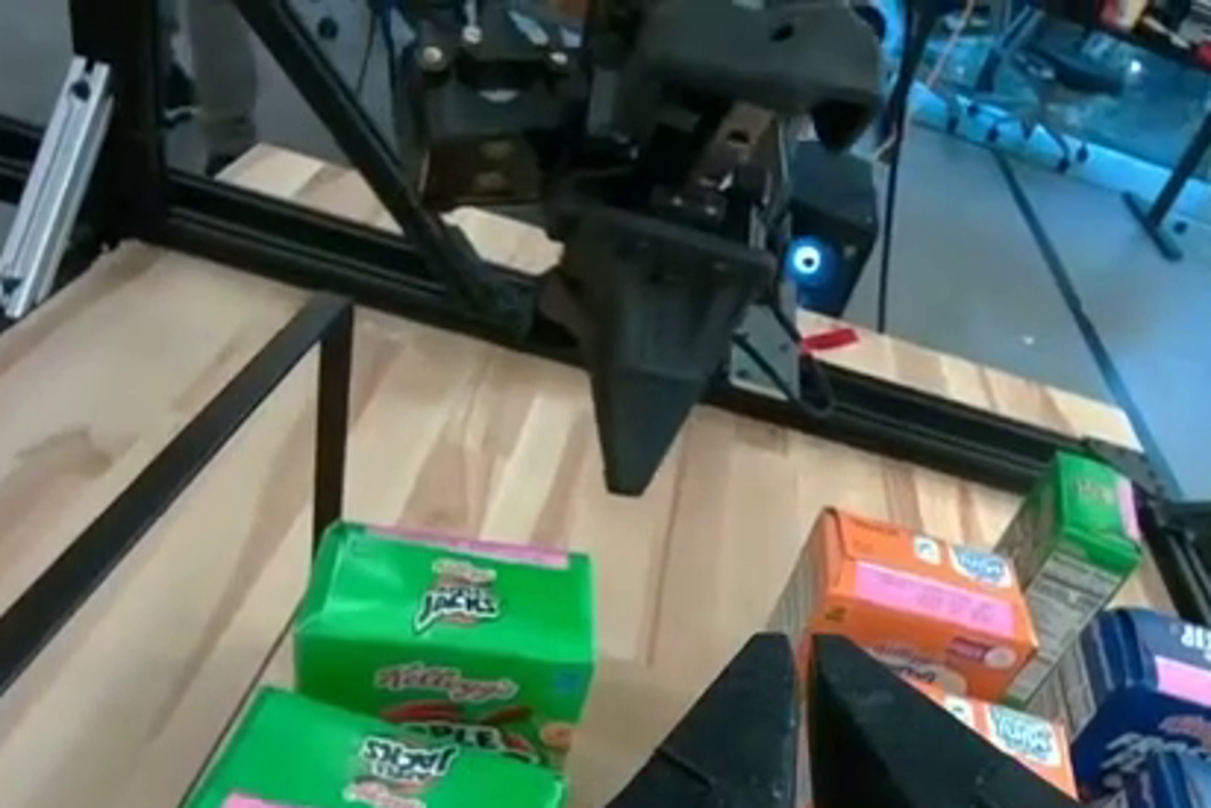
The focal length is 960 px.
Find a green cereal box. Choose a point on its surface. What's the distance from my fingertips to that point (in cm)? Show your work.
Where the fingertips would meet: pixel (818, 688), depth: about 10.9 cm
Green cereal box: pixel (336, 797), depth: about 19.6 cm
Forward = object depth - fingertip depth = 19.6 - 10.9 = 8.7 cm
Right of the fingertips: about -9.1 cm
Down from the fingertips: about 3.8 cm
Distance = sqrt(forward^2 + right^2 + down^2) = sqrt(8.7^2 + (-9.1)^2 + 3.8^2) = 13.2 cm
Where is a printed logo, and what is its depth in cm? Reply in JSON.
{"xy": [460, 600], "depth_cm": 24.4}
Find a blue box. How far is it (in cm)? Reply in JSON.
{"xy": [1165, 689], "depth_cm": 30.7}
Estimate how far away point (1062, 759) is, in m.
0.265
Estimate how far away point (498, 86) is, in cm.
27.2
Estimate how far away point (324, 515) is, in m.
0.374
